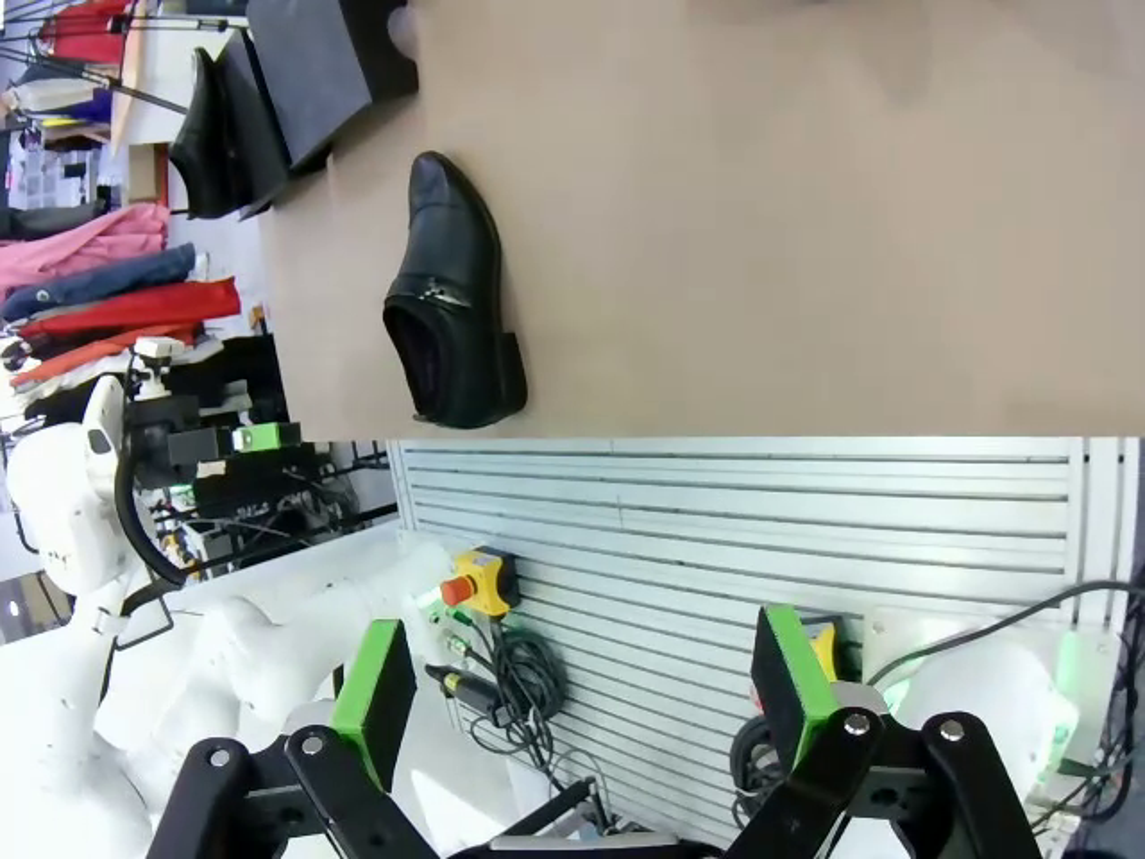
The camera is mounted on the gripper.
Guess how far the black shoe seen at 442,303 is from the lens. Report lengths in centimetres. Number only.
54
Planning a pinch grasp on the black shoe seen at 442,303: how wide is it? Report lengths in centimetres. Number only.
10
